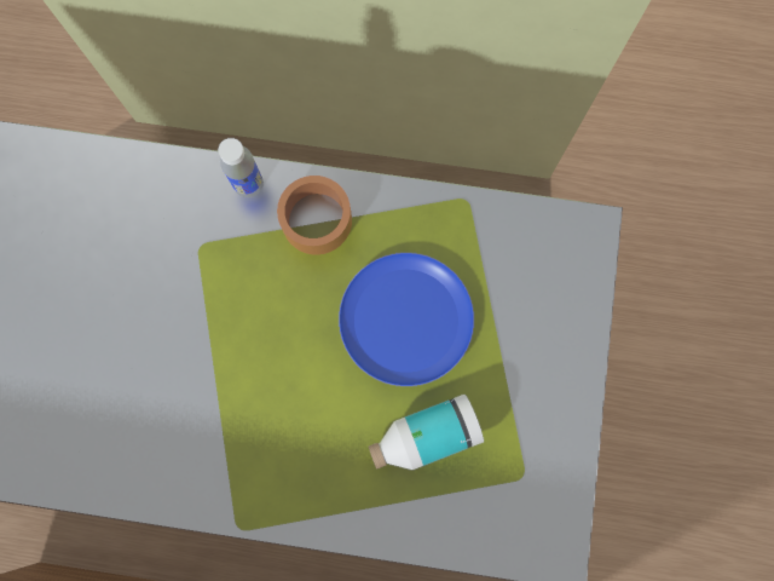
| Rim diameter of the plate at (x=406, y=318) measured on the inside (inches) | 6.8 |
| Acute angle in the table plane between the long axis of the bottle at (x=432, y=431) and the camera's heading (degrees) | 71 |
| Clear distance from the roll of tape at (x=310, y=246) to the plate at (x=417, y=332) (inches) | 1.9 |
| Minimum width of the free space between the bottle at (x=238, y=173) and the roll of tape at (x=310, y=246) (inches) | 1.6 |
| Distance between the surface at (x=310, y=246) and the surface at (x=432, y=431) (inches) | 11.2 |
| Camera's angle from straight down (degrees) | 11 |
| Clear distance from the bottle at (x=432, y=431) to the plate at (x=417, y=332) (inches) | 1.3 |
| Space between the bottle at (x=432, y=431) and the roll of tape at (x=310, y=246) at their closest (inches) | 9.6 |
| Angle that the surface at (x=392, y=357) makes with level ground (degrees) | 0 |
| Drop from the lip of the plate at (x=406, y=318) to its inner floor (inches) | 0.6 |
